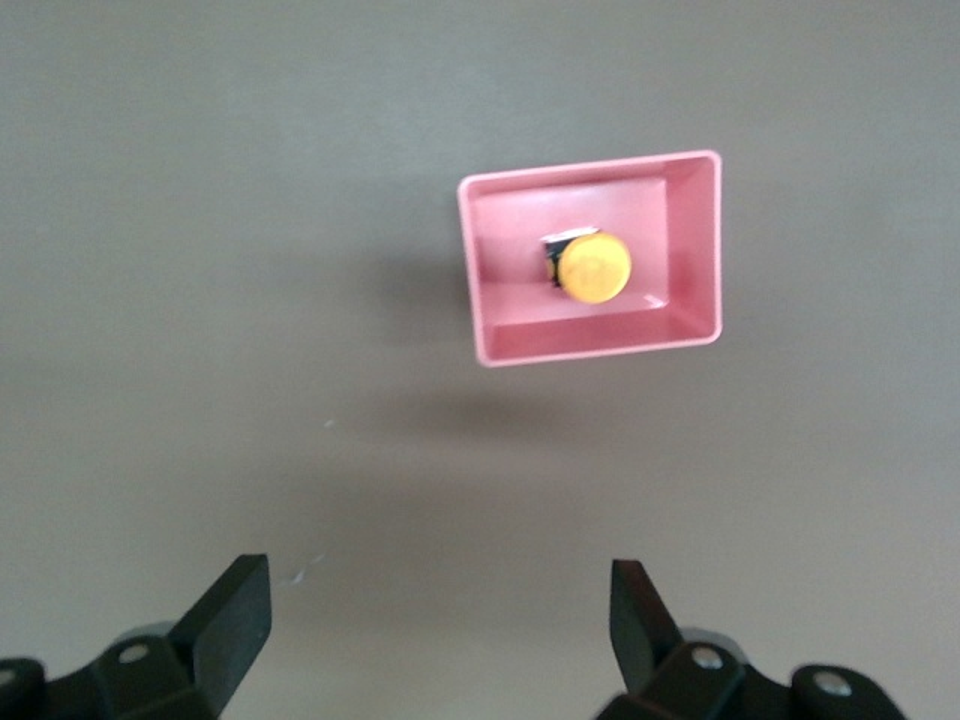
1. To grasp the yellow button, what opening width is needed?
The yellow button: about 39 mm.
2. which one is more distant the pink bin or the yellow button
It's the pink bin.
